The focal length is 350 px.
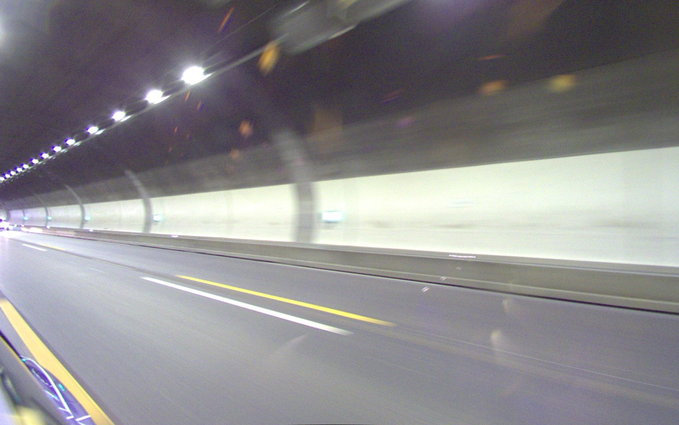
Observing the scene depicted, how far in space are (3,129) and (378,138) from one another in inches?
1292

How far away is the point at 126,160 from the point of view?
2919 centimetres

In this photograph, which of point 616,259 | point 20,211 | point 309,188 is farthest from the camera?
point 20,211

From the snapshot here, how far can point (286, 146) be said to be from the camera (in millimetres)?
17572

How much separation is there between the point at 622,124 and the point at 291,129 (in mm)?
12122

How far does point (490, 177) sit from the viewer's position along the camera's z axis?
1190cm

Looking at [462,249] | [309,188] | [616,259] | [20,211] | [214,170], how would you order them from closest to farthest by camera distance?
[616,259] < [462,249] < [309,188] < [214,170] < [20,211]

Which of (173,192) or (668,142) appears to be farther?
(173,192)

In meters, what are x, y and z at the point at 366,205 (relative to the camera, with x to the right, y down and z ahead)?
(1.42, -0.23, 15.33)

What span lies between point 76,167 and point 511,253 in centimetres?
4348

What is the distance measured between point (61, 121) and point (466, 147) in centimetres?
2962

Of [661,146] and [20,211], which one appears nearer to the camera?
[661,146]

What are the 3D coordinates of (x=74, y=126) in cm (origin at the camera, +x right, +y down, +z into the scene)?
(-2005, -635, 2722)

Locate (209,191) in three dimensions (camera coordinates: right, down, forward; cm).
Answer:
(-848, -133, 2406)

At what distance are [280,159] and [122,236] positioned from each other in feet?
28.7

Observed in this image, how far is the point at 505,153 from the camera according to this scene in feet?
37.6

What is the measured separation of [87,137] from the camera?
28.2m

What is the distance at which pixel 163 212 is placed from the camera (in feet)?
95.2

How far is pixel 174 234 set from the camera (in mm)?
15775

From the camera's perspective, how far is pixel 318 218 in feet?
56.4

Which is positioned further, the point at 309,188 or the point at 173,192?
the point at 173,192

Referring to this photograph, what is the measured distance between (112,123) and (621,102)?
89.6 feet

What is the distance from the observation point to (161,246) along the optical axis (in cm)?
1243
